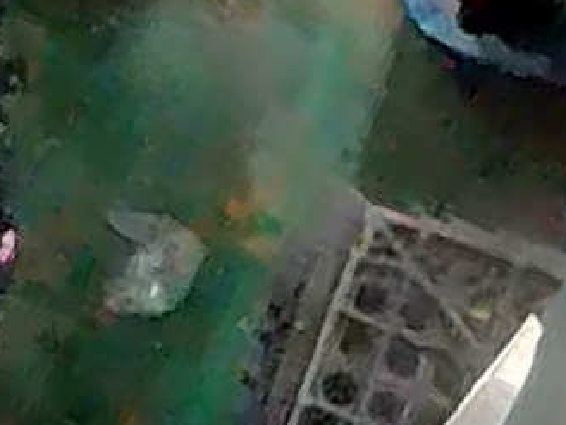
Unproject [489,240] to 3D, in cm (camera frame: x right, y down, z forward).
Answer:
(10.6, 1.5, 66.6)

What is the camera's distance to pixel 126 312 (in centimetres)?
85.2

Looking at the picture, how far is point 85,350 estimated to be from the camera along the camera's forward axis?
835 mm

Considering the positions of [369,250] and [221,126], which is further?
[221,126]

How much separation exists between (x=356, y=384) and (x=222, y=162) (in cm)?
29.0

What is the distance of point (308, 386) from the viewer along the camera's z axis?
2.100 ft

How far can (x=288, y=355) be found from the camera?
0.848m

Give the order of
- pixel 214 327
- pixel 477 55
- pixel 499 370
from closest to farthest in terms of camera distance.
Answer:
pixel 499 370 → pixel 477 55 → pixel 214 327

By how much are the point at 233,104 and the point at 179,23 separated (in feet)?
0.234

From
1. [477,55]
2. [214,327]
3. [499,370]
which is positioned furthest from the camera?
[214,327]

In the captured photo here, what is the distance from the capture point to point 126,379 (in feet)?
2.726

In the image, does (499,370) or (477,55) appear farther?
(477,55)

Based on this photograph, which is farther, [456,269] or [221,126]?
[221,126]

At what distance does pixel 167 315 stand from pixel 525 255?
11.15 inches

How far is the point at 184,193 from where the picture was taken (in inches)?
34.88

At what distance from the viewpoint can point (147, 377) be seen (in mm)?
833

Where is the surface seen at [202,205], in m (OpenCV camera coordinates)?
(-0.057, -0.005, 0.885)

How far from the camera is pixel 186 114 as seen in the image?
2.949ft

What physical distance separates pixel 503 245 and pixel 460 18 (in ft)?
0.573

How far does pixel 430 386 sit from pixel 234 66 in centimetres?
34.8

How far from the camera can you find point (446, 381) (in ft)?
2.106

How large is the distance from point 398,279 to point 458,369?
0.054 meters

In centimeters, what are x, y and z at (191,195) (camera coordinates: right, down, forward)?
(-6.4, -1.2, 88.5)
